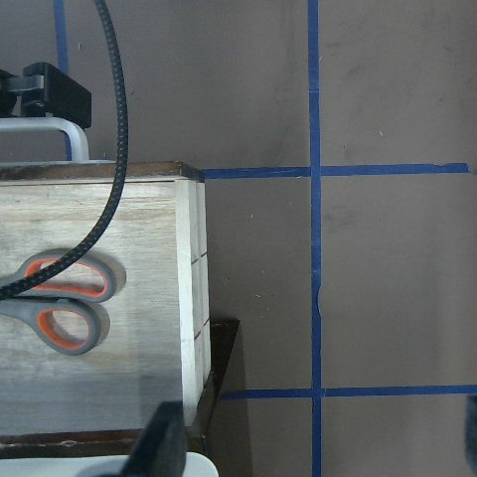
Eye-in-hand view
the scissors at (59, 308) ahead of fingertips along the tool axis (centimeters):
18.7
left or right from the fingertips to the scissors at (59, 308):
left
